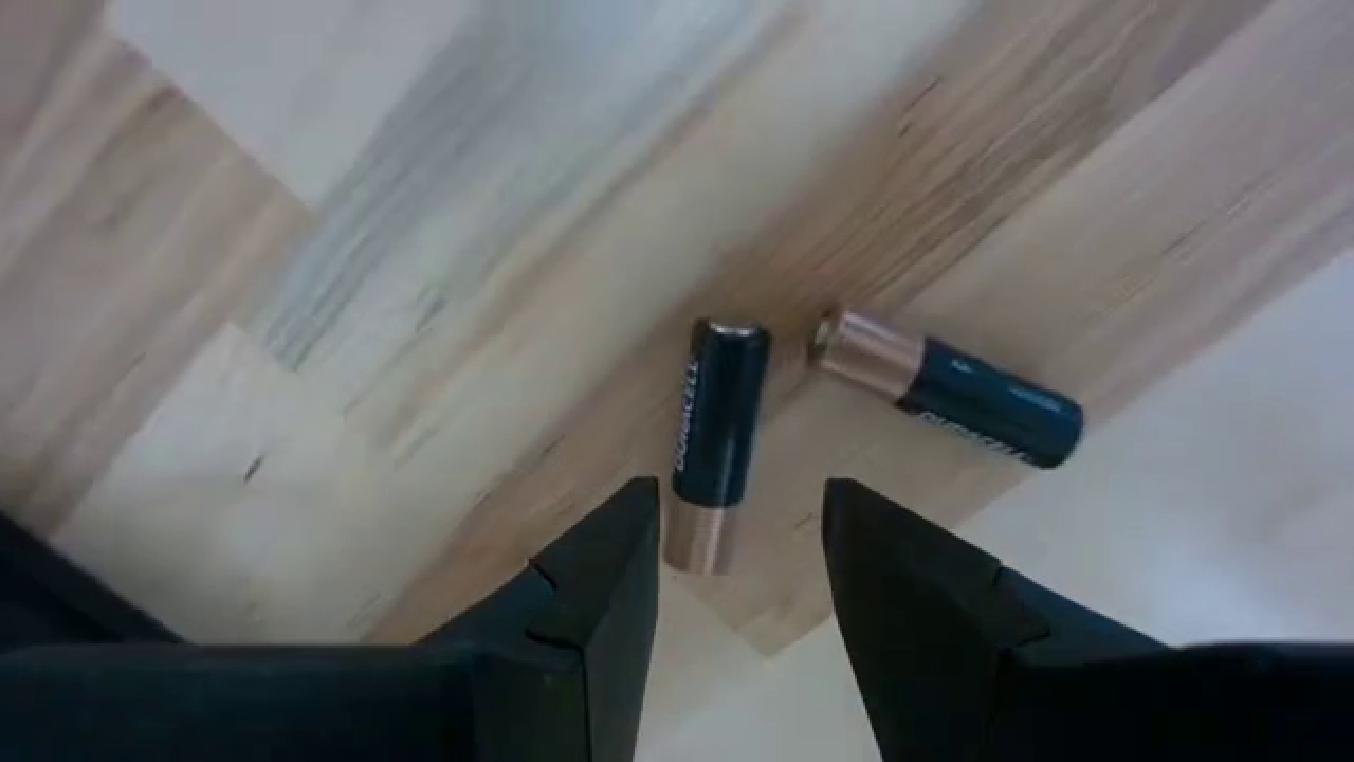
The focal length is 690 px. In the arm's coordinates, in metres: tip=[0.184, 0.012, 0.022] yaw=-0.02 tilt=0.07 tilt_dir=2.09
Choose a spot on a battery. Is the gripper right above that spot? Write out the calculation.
Battery: at (730, 346)
Where the gripper would land: (742, 466)
Offset right in the image ≈ -0.002 m
Offset up in the image ≈ 0.023 m
Image right, in the arm's axes = (cos(yaw), sin(yaw)) = (cos(-0.02), sin(-0.02)) = (1.000, -0.020)
Image up, in the arm's axes = (-sin(yaw), cos(yaw)) = (0.020, 1.000)
Move = offset right · image right + offset up · image up = -0.002 · (1.000, -0.020) + 0.023 · (0.020, 1.000) = (-0.002, 0.023) m
Target = tip + move = (0.184, 0.012) + (-0.002, 0.023) = (0.182, 0.035) m
Length of the move = √((-0.002)² + 0.023²) = 0.023 m
Lined up (within 0.02 m)? 0.023 ≥ 0.02, so no
